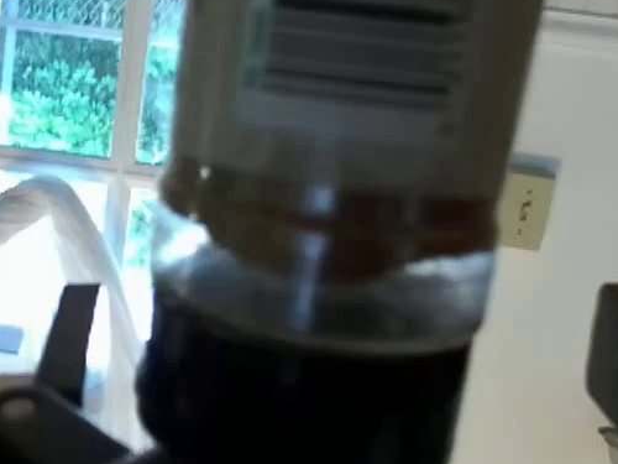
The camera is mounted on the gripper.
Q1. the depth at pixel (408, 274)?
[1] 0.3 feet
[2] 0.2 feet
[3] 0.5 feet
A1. 1

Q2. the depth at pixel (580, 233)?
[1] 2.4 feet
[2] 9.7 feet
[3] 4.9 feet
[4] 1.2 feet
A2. 3

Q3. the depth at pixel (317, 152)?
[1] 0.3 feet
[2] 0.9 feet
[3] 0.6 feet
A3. 1

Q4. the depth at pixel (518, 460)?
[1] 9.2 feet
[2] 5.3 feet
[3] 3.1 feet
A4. 2

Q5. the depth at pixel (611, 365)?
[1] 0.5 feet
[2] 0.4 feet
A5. 1

